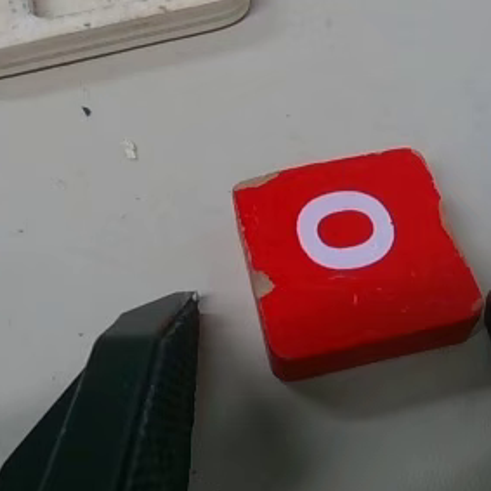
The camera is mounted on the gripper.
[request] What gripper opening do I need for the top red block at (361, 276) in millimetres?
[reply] 31 millimetres
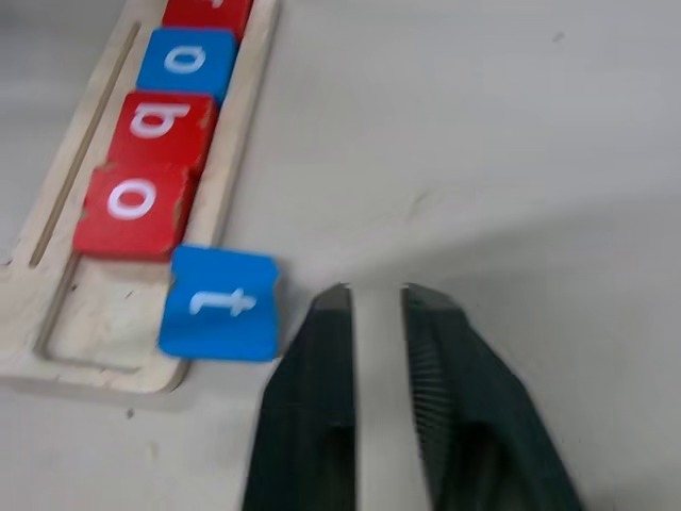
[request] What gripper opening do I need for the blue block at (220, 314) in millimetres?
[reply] 31 millimetres
